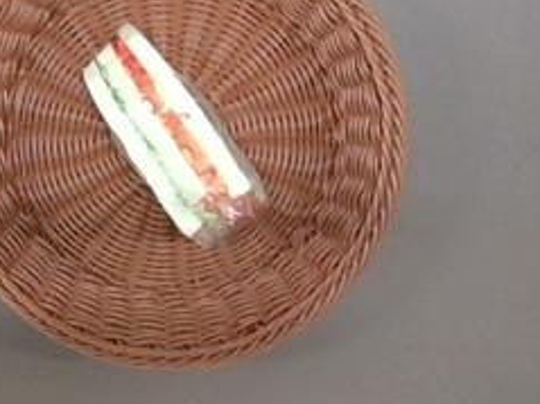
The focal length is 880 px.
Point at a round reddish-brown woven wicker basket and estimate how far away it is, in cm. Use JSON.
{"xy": [240, 3], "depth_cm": 56.9}
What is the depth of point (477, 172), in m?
0.602
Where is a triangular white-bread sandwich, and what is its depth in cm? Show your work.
Pixel: (163, 125)
Opposite edges: (132, 161), (209, 106)
Span in pixels = √((209 - 132)² + (161 - 106)²) = 95 px
Actual span ≈ 5.4 cm
Depth = focal length · actual span / span in pixels = 880 · 5.4 / 95 = 50.0 cm
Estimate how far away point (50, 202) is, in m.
0.598
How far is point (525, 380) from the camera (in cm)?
63.0
